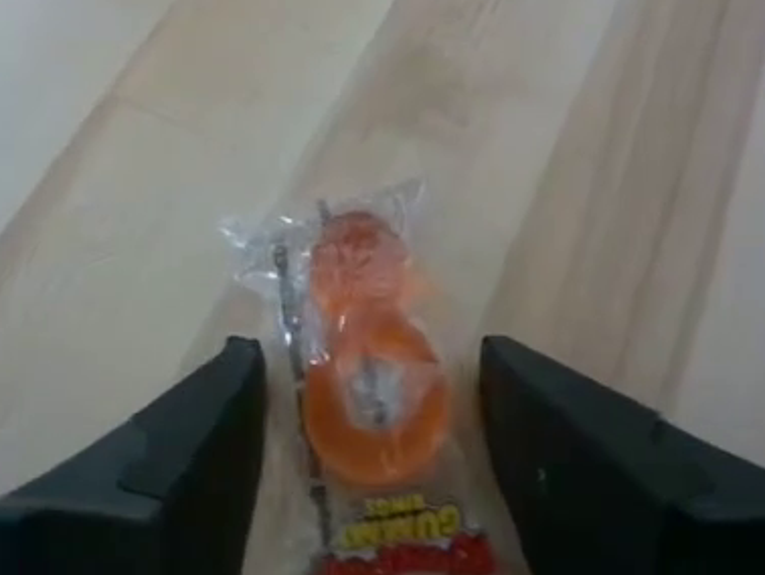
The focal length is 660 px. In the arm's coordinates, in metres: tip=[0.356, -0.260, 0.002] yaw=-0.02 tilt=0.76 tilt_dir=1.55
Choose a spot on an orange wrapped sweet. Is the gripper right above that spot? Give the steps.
Orange wrapped sweet: pixel (359, 393)
Where the gripper would land: (375, 364)
Offset right in the picture ≈ -0.003 m
Offset up in the picture ≈ -0.005 m
Picture right, in the arm's axes = (cos(yaw), sin(yaw)) = (cos(-0.02), sin(-0.02)) = (1.000, -0.020)
Picture up, in the arm's axes = (-sin(yaw), cos(yaw)) = (0.020, 1.000)
Move = offset right × picture right + offset up × picture up = -0.003 × (1.000, -0.020) + (-0.005) × (0.020, 1.000) = (-0.003, -0.005) m
Target = tip + move = (0.356, -0.260) + (-0.003, -0.005) = (0.353, -0.265) m
Length of the move = √((-0.003)² + (-0.005)²) = 0.006 m
Lined up (within 0.02 m)? 0.006 < 0.02, so yes
